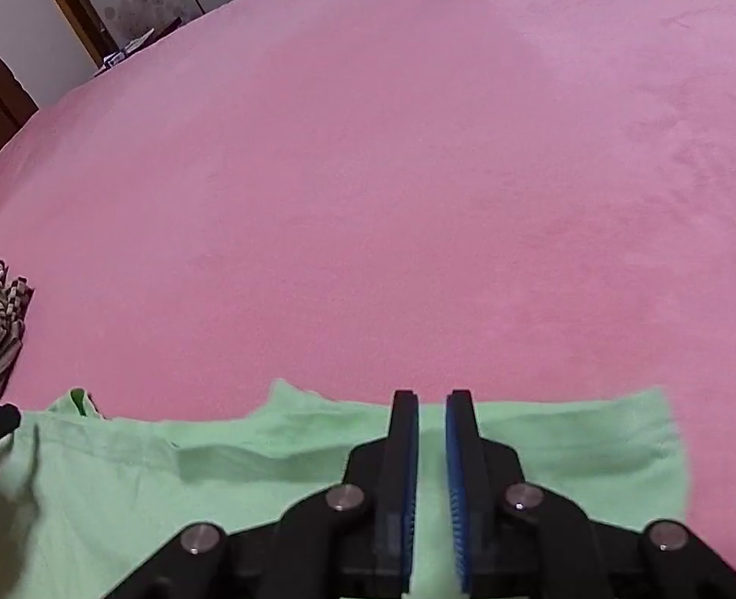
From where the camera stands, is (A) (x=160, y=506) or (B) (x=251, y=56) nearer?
(A) (x=160, y=506)

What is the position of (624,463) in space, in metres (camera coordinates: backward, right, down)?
(-0.133, 0.083, 0.055)

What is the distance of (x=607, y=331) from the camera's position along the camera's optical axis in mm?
165

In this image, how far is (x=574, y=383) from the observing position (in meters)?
0.161

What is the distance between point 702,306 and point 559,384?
0.067m

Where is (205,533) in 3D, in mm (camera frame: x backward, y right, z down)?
(-73, -30, 41)

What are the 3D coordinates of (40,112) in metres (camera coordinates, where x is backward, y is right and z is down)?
(-1.442, -1.338, -0.710)

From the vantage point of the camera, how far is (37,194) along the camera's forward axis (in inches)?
29.80

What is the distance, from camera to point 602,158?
215 millimetres

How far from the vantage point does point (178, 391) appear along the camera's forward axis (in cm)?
25.2

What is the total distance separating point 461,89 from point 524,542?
307 millimetres

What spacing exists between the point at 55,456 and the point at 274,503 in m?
0.196

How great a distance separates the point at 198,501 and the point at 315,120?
299 millimetres

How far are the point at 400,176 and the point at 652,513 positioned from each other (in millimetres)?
223

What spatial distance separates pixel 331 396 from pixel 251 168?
232mm

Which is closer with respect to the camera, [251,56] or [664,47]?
[664,47]

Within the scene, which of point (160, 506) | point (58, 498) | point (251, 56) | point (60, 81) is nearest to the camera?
point (160, 506)

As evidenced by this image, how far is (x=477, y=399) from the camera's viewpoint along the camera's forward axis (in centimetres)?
17.5

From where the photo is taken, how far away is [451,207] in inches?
9.48

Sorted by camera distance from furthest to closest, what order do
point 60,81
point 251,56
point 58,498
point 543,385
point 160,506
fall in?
point 60,81
point 251,56
point 58,498
point 160,506
point 543,385

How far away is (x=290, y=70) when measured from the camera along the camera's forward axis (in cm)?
48.0

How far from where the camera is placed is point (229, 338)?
258 mm

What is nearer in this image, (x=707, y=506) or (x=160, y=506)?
(x=707, y=506)
